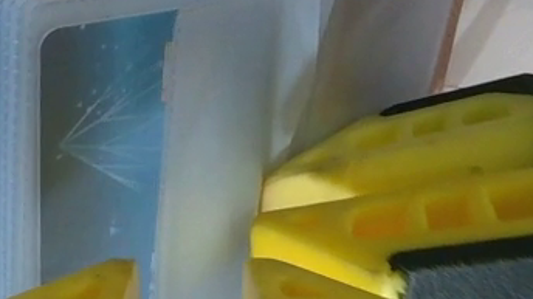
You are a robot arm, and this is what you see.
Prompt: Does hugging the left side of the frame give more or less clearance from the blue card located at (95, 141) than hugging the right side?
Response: less

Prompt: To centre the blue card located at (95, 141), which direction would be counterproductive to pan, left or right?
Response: right

